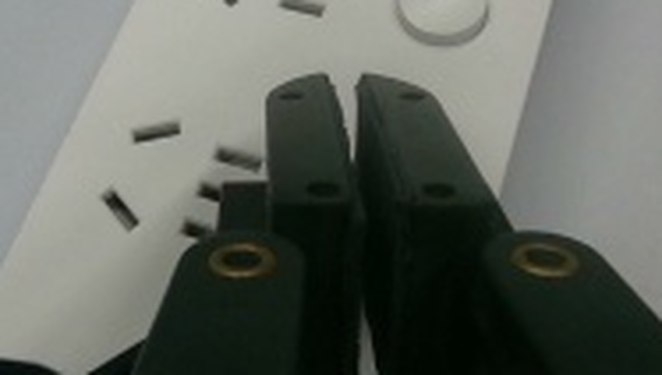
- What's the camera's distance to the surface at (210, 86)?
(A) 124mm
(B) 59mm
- (A)
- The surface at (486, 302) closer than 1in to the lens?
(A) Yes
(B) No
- (B)
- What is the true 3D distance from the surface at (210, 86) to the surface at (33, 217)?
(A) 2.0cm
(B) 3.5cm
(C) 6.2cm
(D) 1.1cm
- (B)
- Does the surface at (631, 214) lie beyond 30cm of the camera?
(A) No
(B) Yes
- (A)
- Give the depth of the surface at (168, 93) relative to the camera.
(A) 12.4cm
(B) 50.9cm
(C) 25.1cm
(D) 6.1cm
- (A)
